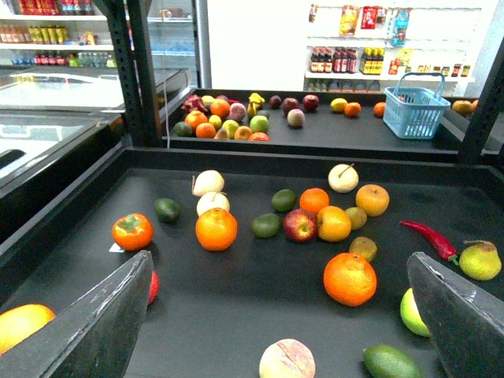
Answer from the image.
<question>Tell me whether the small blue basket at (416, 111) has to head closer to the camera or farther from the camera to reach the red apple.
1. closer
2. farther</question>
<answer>1. closer</answer>
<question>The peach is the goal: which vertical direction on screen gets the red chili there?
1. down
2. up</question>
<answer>1. down</answer>
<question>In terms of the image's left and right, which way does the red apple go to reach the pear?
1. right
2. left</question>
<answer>1. right</answer>
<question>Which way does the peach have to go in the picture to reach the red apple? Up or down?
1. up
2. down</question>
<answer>1. up</answer>
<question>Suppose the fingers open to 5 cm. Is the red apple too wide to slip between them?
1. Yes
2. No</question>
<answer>1. Yes</answer>
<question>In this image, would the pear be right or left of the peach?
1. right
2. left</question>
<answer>1. right</answer>
